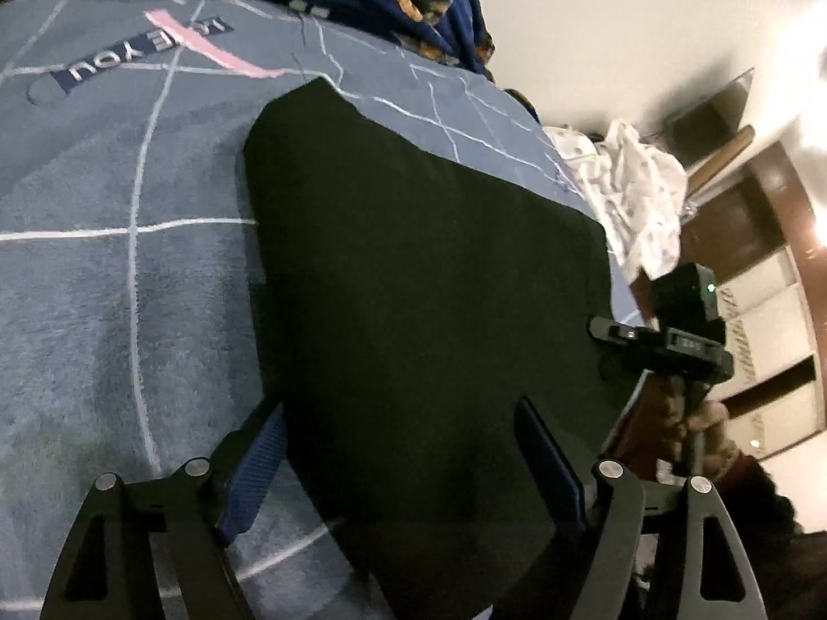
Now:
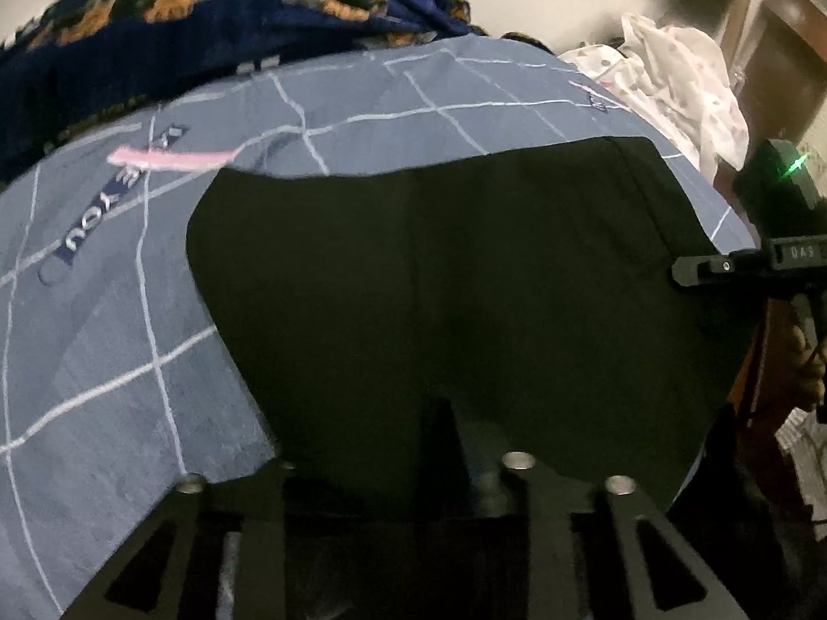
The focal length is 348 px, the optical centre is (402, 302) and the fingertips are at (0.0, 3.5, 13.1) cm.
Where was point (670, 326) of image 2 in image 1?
[578, 361]
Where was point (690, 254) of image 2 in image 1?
[605, 317]
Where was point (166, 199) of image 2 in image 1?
[192, 79]
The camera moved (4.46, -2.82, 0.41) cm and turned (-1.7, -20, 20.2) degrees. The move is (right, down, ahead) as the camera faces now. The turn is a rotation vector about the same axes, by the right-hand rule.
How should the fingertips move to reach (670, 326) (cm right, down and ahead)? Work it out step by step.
Match in image 1: (578, 361)
Lens distortion: too large to triangulate
Depth: about 14.2 cm
Right of the camera: about 14.0 cm
Down from the camera: about 1.3 cm
Offset = (right, down, depth) - fingertips = (14.0, 1.3, 14.2) - (0.0, 3.5, 13.1) = (14.0, -2.2, 1.1) cm
Between the fingers? no
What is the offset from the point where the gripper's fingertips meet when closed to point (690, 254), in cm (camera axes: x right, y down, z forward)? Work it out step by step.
Match in image 1: (605, 317)
Lens distortion: too large to triangulate
Depth: about 16.0 cm
Right of the camera: about 17.9 cm
Down from the camera: about -3.0 cm
Offset = (right, down, depth) - fingertips = (17.9, -3.0, 16.0) - (0.0, 3.5, 13.1) = (17.9, -6.5, 2.9) cm
Between the fingers? no
